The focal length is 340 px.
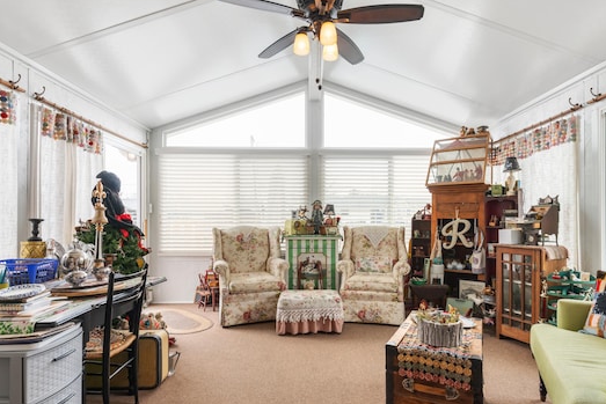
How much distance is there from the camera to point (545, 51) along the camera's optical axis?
9.86ft

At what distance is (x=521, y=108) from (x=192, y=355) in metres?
4.46

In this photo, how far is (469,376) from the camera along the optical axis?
1585 millimetres

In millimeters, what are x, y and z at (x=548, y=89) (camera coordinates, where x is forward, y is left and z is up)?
(3571, -2571, 1171)

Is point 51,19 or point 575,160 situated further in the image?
point 575,160

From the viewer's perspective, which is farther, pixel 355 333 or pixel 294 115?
pixel 294 115

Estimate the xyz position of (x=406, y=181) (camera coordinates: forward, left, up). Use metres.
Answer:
(5.09, -1.54, 0.30)

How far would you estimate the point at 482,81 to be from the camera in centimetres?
375

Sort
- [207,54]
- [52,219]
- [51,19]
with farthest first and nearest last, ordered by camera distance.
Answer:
[207,54], [52,219], [51,19]

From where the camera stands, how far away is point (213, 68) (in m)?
4.06

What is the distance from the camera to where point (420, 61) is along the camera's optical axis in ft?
12.5

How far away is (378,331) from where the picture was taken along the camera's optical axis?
367 centimetres

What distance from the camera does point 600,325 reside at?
1926 millimetres

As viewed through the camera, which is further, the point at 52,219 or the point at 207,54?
the point at 207,54

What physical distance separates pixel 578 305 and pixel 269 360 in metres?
2.30

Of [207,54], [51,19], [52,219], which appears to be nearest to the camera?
[51,19]

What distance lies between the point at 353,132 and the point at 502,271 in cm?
280

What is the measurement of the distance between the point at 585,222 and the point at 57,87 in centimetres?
512

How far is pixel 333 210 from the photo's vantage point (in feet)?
15.4

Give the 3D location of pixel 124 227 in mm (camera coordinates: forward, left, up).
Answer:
(2641, 1346, -197)

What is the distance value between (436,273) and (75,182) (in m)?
3.98

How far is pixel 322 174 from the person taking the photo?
5148mm

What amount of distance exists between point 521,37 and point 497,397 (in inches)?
112
